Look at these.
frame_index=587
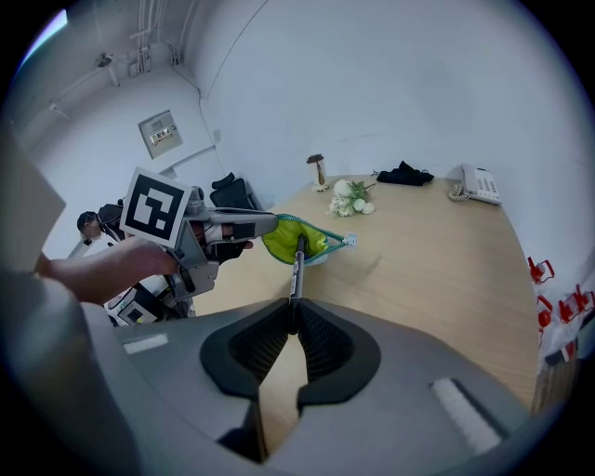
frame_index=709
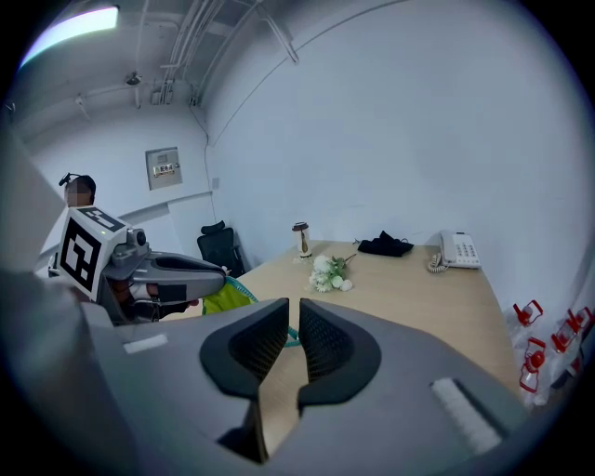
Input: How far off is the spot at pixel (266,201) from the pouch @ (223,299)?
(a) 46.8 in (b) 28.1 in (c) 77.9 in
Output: (a)
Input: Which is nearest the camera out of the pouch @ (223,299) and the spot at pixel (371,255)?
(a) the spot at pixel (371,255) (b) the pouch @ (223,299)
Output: (b)
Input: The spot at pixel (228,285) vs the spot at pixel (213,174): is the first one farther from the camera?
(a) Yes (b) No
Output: (b)
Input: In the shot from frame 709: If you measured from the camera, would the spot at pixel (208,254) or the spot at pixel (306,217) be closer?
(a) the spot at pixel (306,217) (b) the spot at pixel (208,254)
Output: (a)
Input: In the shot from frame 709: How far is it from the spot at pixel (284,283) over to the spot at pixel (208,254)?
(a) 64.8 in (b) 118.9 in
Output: (a)
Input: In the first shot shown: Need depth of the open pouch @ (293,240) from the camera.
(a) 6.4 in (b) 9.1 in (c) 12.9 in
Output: (b)
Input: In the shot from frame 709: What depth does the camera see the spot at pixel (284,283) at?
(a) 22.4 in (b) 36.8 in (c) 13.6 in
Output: (a)
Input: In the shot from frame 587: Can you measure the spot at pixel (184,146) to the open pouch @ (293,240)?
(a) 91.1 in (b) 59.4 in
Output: (a)
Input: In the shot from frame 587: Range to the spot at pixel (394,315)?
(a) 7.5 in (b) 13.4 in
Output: (a)
